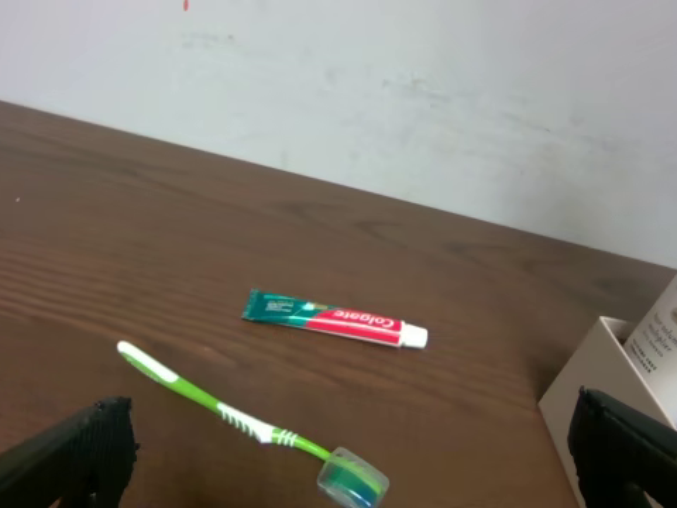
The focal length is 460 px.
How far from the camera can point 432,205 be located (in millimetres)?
629

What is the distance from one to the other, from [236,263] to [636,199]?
0.532 meters

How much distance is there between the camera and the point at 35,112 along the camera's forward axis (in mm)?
590

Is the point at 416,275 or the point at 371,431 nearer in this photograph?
the point at 371,431

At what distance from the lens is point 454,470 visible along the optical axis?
289 millimetres

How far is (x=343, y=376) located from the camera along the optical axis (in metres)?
0.336

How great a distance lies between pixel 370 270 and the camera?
0.462 meters

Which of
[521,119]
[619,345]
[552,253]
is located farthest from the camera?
[552,253]

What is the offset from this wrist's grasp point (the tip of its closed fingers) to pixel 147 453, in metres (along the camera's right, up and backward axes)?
(-0.106, -0.076, -0.157)

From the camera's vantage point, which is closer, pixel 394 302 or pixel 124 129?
pixel 394 302

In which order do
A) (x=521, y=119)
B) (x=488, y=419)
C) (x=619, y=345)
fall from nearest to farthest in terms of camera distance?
(x=619, y=345) → (x=488, y=419) → (x=521, y=119)

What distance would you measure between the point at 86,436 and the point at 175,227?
387mm

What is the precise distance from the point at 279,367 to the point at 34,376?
152 mm

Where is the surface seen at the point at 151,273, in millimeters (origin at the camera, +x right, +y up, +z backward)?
(-155, -16, -380)

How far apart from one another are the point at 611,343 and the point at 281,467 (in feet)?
0.705

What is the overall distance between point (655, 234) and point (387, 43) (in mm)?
454

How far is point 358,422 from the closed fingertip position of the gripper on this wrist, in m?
0.223

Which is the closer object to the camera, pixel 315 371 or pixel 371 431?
pixel 371 431

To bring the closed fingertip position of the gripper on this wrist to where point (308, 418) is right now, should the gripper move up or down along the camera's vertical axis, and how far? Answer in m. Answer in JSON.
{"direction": "down", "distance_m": 0.073}

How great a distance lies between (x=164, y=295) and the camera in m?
0.363

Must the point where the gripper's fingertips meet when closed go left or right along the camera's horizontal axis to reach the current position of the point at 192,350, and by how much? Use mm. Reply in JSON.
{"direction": "left", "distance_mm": 103}

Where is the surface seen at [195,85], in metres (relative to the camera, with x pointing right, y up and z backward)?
(-0.177, 0.208, -0.566)

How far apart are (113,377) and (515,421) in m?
0.281

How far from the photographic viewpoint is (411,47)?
0.527m

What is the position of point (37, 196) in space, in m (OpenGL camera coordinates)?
(-0.285, 0.054, -0.433)

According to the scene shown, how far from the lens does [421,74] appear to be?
1.777 ft

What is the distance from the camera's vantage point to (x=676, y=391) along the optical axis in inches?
10.40
